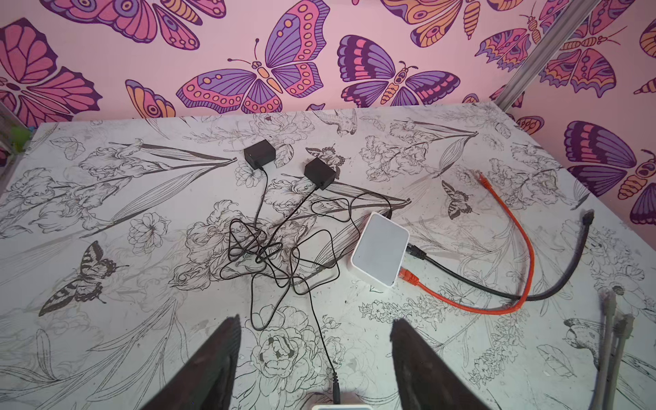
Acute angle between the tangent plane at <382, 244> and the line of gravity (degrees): 89 deg
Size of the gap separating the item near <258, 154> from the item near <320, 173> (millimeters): 62 mm
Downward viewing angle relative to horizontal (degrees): 54 deg
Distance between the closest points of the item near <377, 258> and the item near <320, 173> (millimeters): 90 mm
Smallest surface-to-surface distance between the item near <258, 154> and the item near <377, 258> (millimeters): 202 mm
